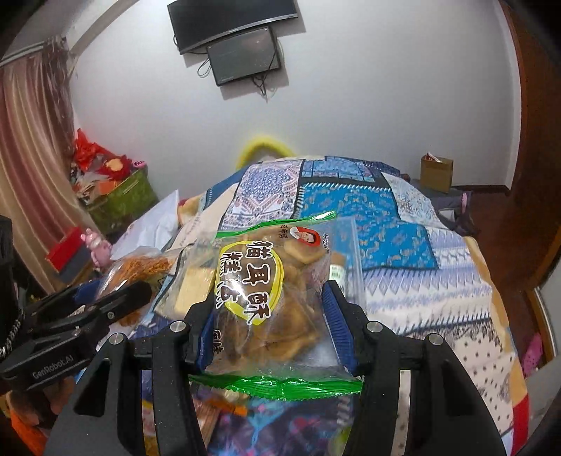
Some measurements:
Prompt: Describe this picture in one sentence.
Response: A black robotic gripper holds a clear plastic bag of brown food with a green edge above a table or bed covered in a blue and white patterned cloth, with a pale wall behind it.

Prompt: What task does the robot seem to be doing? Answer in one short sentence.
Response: It seems to be picking up or moving a bag of packaged food.

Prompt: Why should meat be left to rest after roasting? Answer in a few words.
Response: To keep it juicy.

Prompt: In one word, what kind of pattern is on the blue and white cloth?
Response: Patchwork

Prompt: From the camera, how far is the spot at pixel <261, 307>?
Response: ~0.082 metres

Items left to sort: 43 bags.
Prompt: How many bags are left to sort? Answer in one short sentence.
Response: There are 43 bags left to sort.

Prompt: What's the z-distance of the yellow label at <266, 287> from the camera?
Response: ~0.086 metres

